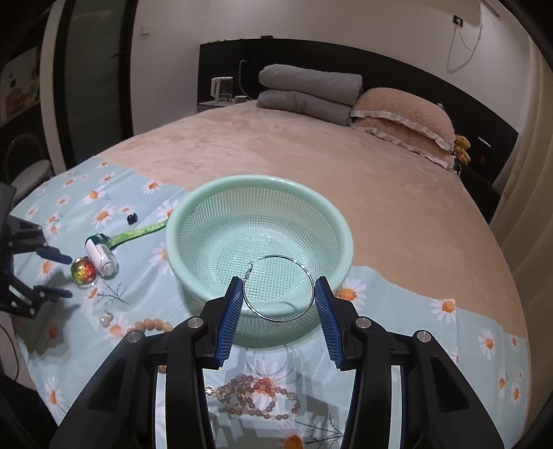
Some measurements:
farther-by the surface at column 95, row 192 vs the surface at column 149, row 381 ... 12 inches.
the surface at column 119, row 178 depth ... 16 inches.
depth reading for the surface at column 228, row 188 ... 11 inches.
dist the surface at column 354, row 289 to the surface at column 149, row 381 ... 10 inches.
